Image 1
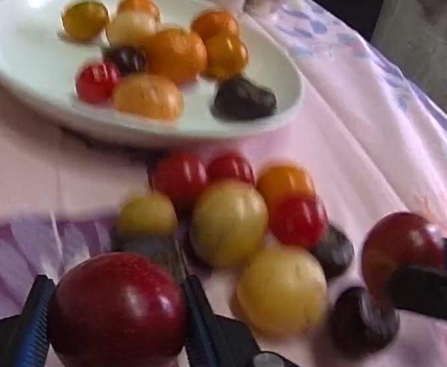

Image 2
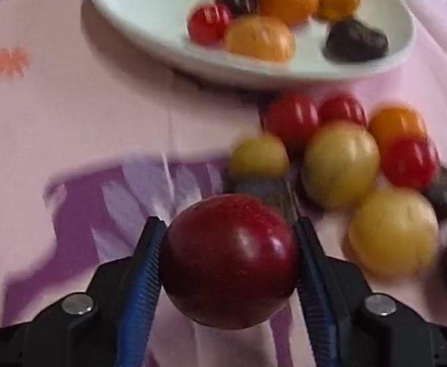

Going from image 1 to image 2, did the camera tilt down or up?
down

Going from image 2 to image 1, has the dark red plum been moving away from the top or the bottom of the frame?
the top

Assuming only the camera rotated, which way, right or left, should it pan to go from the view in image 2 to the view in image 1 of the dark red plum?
right

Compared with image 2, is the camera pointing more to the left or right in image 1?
right

